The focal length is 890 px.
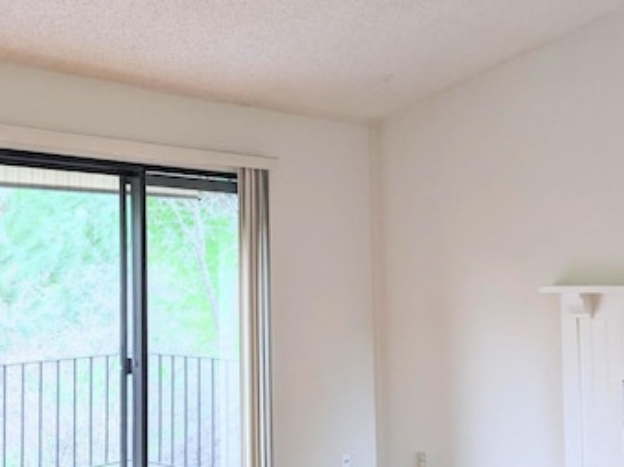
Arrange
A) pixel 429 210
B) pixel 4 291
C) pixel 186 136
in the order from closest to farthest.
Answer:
1. pixel 4 291
2. pixel 186 136
3. pixel 429 210

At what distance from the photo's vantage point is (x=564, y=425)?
500 cm

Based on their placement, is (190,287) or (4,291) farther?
(190,287)

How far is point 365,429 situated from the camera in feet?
19.0

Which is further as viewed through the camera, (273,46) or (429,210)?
(429,210)

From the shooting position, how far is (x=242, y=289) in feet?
16.1

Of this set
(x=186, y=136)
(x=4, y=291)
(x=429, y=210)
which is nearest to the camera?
(x=4, y=291)

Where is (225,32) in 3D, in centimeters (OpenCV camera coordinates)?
(-40, -94, 415)

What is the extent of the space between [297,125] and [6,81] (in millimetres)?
1956

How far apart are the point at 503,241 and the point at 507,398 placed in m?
0.93

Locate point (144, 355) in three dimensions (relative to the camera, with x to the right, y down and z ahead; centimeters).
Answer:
(-85, 62, 447)

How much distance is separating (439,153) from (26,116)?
8.63ft

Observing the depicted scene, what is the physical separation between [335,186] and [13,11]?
2.61m

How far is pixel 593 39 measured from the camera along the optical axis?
503 cm

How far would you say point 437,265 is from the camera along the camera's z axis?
5630 millimetres

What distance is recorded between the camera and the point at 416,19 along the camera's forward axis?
4.48 metres

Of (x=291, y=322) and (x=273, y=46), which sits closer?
(x=273, y=46)

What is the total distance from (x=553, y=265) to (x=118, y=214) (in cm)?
247

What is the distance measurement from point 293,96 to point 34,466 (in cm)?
245

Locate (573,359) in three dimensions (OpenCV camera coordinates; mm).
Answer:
(1440, 697, 4943)

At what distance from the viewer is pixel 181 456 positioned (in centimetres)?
472

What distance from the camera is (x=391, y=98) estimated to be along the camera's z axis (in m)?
5.53

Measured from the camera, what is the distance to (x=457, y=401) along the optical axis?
5508mm
